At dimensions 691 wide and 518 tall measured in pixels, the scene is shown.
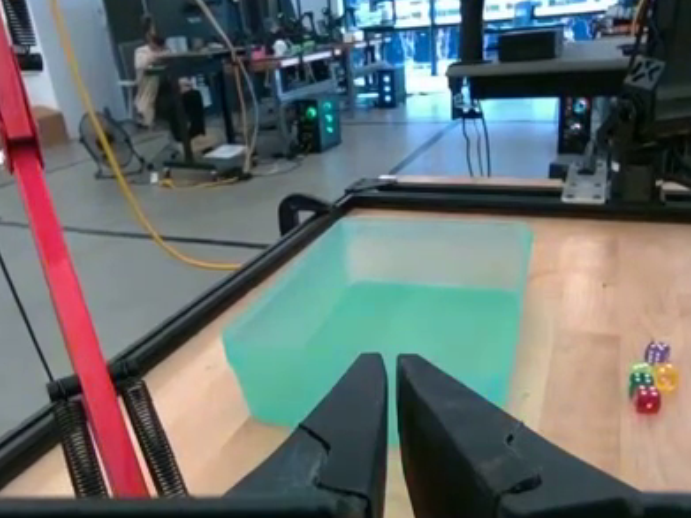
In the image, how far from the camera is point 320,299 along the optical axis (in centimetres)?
49.8

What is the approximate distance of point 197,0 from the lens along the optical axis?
3923 mm

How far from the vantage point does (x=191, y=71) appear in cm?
402.0

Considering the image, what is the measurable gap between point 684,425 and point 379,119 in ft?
16.994

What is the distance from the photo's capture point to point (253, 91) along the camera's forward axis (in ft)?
13.690

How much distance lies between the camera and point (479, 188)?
31.37 inches

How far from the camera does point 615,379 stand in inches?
15.55

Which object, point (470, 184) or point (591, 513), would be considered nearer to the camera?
point (591, 513)

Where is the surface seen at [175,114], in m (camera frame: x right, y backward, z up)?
(-1.232, -4.152, 1.050)

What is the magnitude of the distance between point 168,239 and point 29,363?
4.012 ft

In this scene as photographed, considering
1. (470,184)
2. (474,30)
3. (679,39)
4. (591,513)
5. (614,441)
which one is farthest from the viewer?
(474,30)

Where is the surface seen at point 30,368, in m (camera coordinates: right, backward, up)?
(-1.121, -2.001, -0.391)

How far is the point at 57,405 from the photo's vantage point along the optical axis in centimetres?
19.4

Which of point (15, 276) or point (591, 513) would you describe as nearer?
point (591, 513)

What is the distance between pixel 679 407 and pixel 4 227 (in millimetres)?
4036

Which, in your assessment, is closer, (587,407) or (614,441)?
(614,441)

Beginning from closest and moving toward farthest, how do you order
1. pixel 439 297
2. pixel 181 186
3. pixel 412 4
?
pixel 439 297, pixel 181 186, pixel 412 4

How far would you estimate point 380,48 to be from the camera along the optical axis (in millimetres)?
4974

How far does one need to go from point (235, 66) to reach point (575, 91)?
3.415m

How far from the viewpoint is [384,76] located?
505.7 cm

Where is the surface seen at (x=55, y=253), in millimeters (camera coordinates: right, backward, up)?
(-113, -221, 2)

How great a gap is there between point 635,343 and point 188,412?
336 mm

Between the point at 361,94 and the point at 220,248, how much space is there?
2788 millimetres
